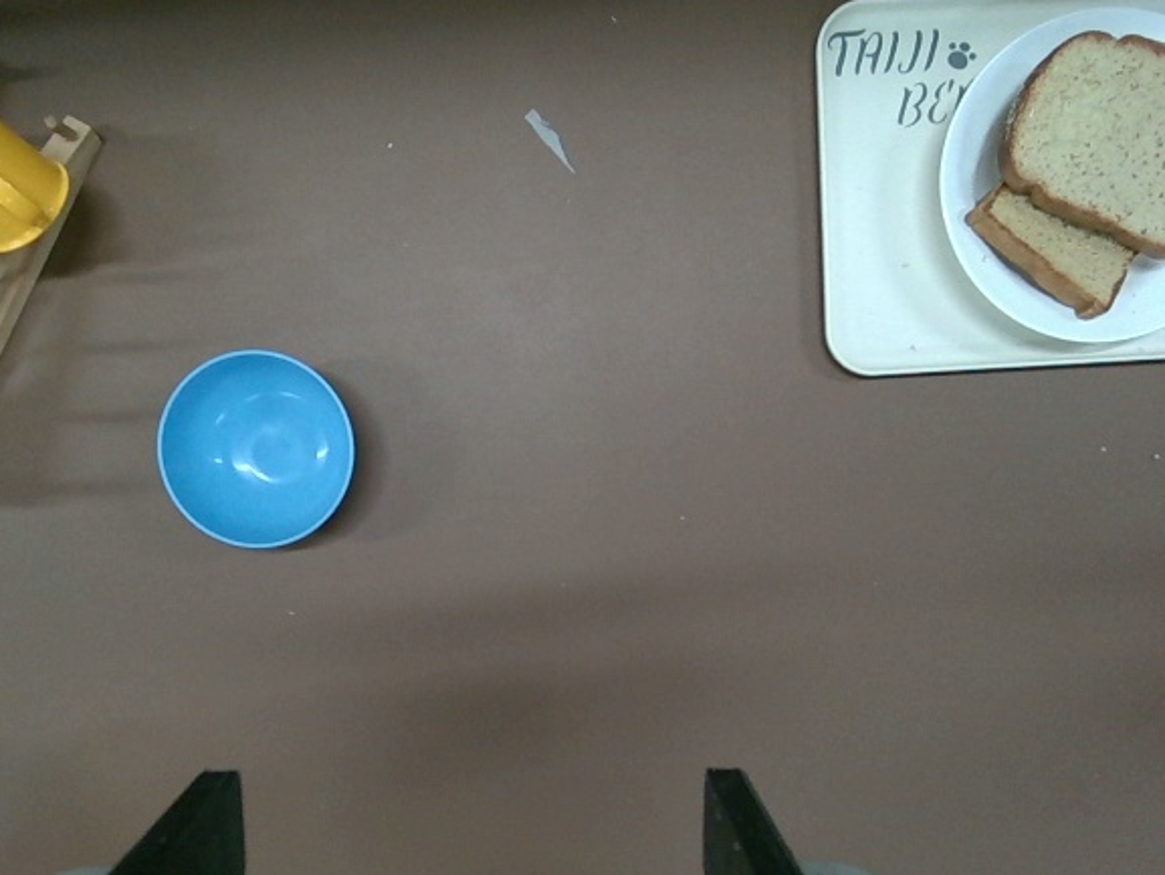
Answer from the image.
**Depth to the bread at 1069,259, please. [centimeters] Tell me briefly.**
The bread at 1069,259 is at a depth of 53.9 centimeters.

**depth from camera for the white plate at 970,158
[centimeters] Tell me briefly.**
The white plate at 970,158 has a depth from the camera of 56.2 centimeters.

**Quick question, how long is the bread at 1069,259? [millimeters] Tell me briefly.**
The longest side of the bread at 1069,259 is approximately 114 millimeters.

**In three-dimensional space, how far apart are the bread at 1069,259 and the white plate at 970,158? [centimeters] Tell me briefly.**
The estimated distance from the white plate at 970,158 to the bread at 1069,259 is 10.0 centimeters.

